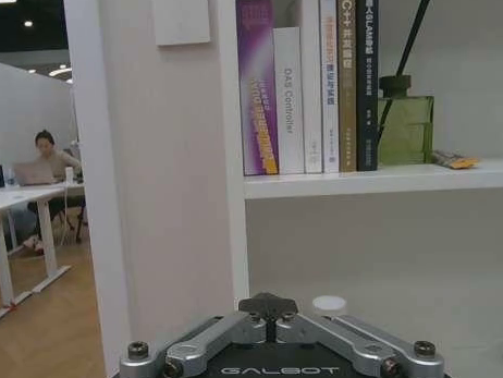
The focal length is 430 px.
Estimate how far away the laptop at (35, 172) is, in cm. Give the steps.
True size ≈ 34.7 cm
Edge pixels: (15, 174), (52, 172)
Apparent size = √((52 - 15)² + (174 - 172)²) = 37 px
Depth = focal length · true size / apparent size = 430 · 34.7 / 37 = 403.3 cm
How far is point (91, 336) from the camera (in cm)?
246.0
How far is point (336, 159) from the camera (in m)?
0.51
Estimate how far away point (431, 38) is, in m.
0.67
